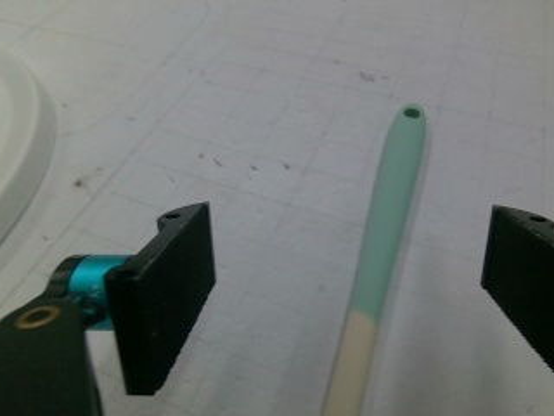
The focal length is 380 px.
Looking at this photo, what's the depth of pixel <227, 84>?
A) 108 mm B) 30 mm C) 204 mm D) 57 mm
C) 204 mm
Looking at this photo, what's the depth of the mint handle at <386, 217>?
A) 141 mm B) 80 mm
A) 141 mm
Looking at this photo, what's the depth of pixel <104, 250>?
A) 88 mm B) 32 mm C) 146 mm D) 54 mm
C) 146 mm
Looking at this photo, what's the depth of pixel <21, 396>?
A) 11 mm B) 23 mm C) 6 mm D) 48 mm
D) 48 mm
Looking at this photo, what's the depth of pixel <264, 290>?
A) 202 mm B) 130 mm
B) 130 mm
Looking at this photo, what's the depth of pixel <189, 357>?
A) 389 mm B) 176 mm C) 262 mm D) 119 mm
D) 119 mm
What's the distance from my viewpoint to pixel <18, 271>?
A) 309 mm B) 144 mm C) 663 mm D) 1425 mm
B) 144 mm
